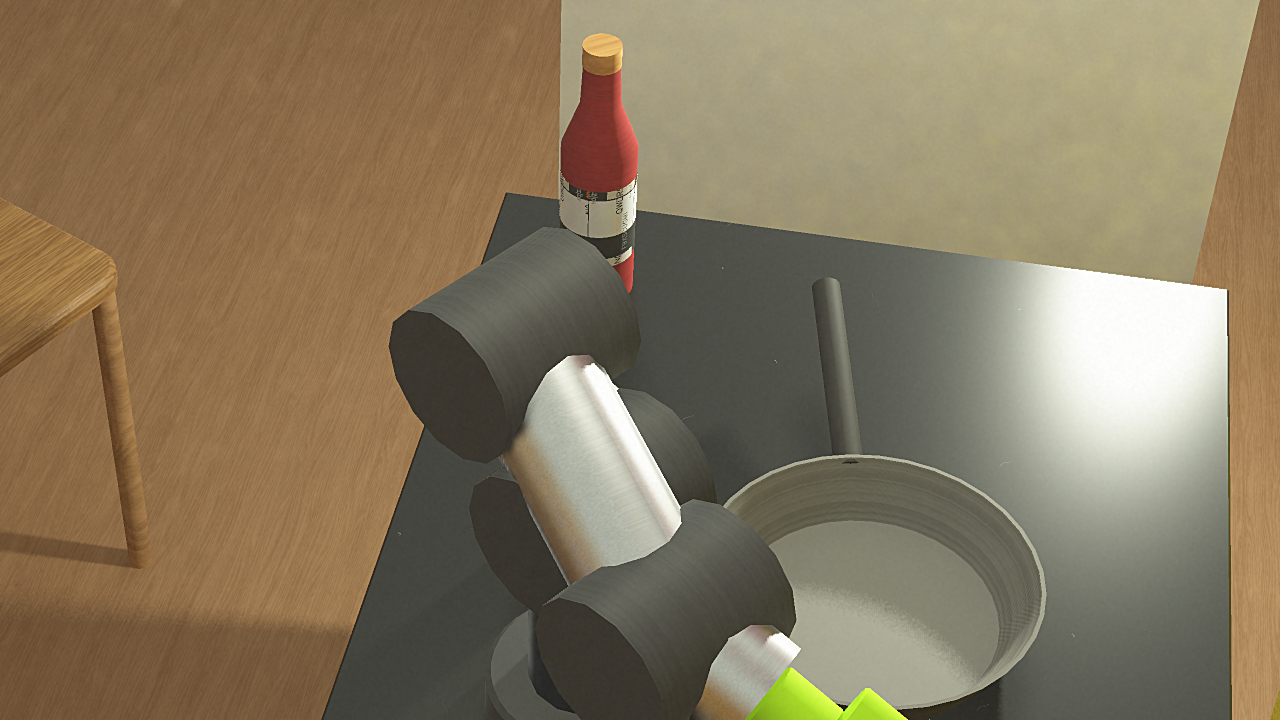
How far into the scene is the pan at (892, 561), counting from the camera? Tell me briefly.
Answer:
Depth: 1.77 m.
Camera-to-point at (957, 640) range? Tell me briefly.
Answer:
Maybe 1.72 m.
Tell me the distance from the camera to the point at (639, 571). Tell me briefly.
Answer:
I'd estimate 1.42 m.
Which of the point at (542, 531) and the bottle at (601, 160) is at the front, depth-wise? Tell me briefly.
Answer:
The point at (542, 531) is nearer.
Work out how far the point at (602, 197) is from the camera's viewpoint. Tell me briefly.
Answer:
About 1.90 m.
